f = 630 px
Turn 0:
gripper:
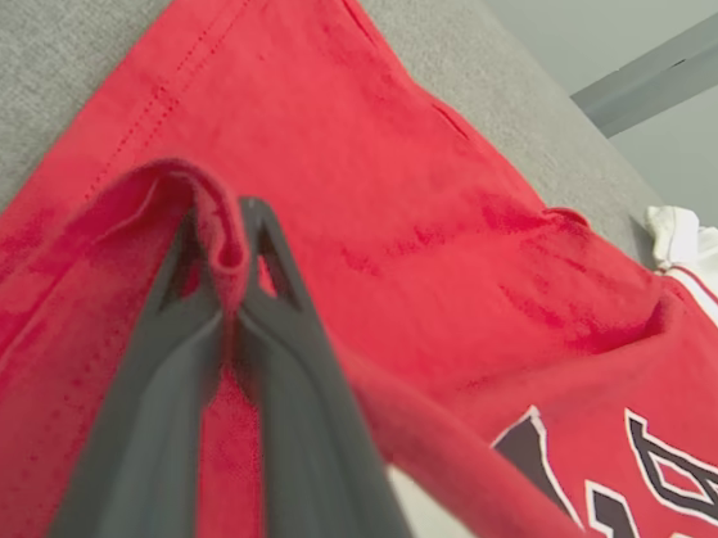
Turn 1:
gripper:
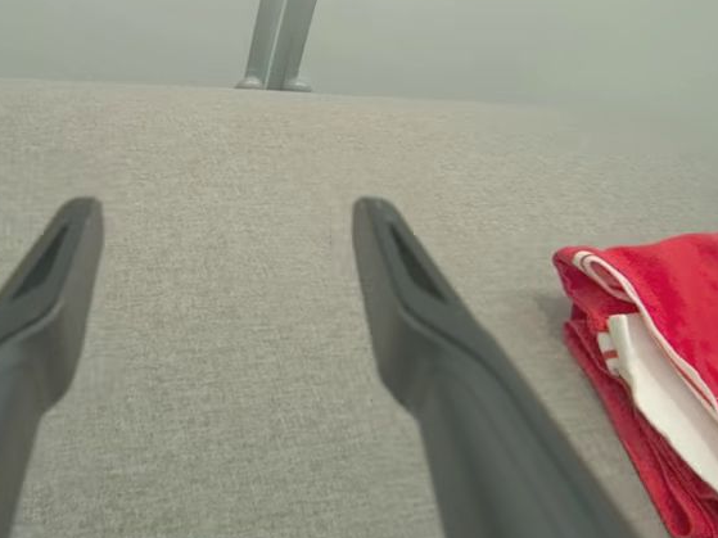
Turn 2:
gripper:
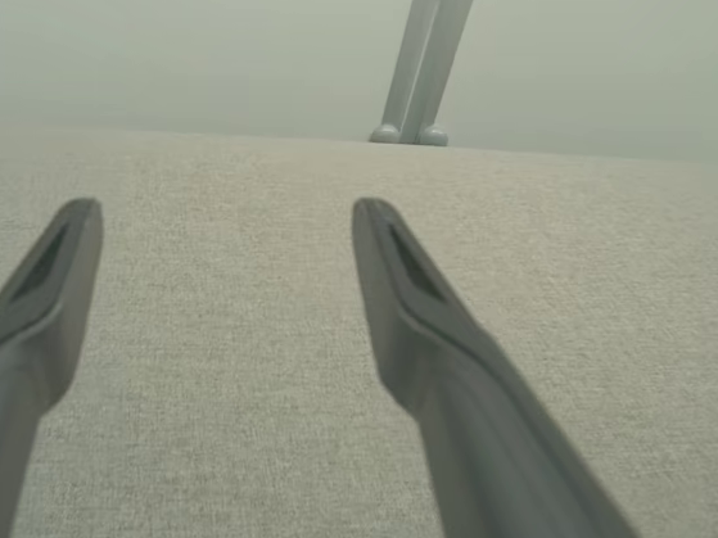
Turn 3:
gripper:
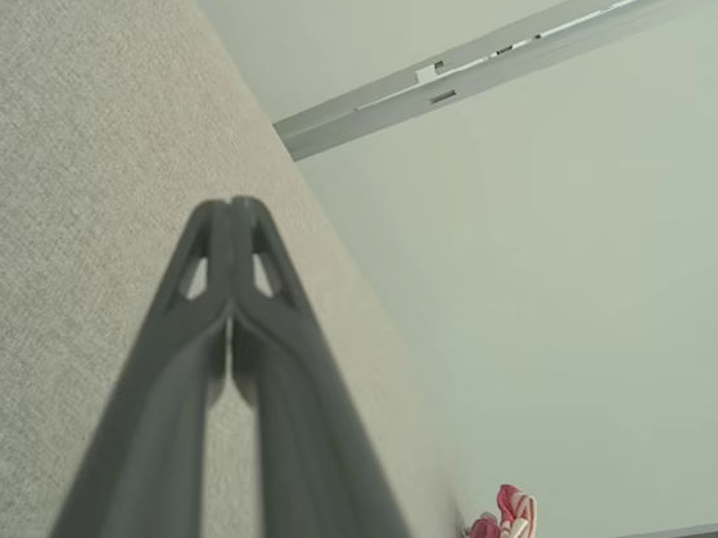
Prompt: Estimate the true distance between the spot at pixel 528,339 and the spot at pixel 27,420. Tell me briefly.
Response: Just about 106.0 cm.

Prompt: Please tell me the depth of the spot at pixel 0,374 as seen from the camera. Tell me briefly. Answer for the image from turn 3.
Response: About 19.1 cm from the camera.

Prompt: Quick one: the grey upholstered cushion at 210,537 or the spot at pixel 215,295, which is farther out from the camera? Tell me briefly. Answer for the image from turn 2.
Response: The spot at pixel 215,295 is further.

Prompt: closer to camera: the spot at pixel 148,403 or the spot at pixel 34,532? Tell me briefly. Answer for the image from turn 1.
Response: The spot at pixel 34,532 sits closer.

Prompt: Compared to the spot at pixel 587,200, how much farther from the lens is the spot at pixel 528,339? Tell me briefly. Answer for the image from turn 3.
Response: Depth difference is 18.1 cm.

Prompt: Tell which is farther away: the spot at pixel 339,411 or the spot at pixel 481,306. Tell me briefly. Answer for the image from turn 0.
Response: That would be the spot at pixel 481,306.

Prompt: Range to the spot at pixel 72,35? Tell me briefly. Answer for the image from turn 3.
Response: 26.2 cm, roughly.

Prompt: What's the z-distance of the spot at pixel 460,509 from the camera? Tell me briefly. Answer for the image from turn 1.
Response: 7.6 cm, roughly.

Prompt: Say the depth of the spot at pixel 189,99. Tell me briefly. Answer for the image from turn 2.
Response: Estimated at 74.8 cm.

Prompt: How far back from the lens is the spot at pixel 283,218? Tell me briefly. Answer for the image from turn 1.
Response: About 32.8 cm from the camera.

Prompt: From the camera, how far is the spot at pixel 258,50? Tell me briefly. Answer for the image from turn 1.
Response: I'd say 78.4 cm.

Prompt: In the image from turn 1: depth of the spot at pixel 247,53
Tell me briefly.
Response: It's about 77.3 cm away.

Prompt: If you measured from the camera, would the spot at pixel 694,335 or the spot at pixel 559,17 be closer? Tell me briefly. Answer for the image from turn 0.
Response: The spot at pixel 694,335 is nearer.

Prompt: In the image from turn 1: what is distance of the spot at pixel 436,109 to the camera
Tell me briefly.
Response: Looks like 53.3 cm.

